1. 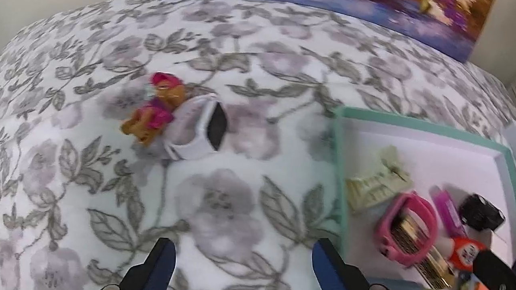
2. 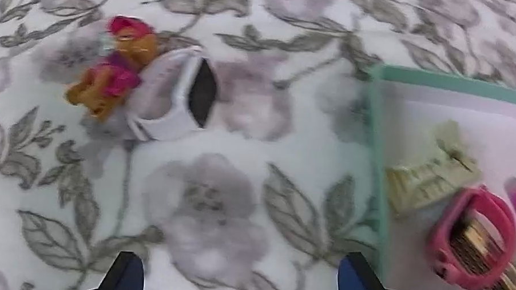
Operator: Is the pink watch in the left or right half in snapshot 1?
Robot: right
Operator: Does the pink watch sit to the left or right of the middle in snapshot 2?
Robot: right
